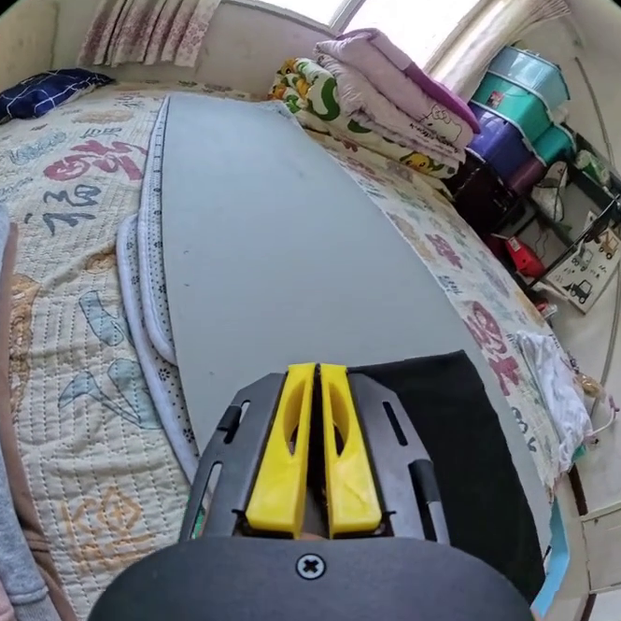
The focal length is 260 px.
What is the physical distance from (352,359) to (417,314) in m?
0.198

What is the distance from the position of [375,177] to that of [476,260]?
528 mm

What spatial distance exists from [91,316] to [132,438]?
14.4 cm

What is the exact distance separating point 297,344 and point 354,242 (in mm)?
286

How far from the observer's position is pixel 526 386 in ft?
1.793

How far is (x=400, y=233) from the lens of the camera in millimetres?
639

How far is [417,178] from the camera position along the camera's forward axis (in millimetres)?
1387

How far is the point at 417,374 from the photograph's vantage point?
307mm

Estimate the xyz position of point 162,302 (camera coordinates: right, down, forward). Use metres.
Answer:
(-0.154, -0.014, 0.253)

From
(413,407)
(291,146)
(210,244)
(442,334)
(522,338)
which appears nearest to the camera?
(413,407)

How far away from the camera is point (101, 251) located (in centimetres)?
27.8

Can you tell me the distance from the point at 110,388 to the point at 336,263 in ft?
1.134

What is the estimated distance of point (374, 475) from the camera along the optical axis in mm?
65

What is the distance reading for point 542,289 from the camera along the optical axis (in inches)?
67.54

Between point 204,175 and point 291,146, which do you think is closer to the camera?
point 204,175

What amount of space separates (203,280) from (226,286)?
2.7cm

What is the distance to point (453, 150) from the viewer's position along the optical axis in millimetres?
1296

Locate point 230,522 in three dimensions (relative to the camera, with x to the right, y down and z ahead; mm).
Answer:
(-22, 54, 51)

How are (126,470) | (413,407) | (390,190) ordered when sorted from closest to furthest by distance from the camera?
(126,470), (413,407), (390,190)

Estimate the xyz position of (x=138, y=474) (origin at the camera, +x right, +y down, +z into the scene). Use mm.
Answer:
(-143, 126, 157)

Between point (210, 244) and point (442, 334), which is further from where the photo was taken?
point (442, 334)

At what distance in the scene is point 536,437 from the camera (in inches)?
16.99

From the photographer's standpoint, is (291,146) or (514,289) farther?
(514,289)
